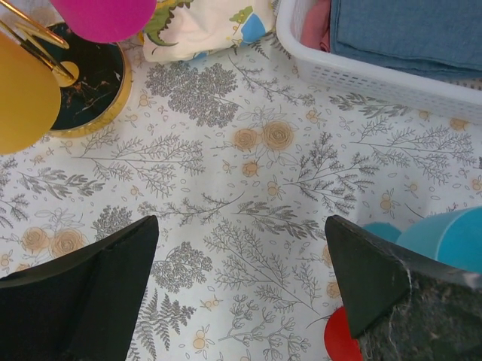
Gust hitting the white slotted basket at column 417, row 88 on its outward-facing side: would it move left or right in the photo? left
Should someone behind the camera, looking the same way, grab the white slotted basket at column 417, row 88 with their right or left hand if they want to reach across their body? left
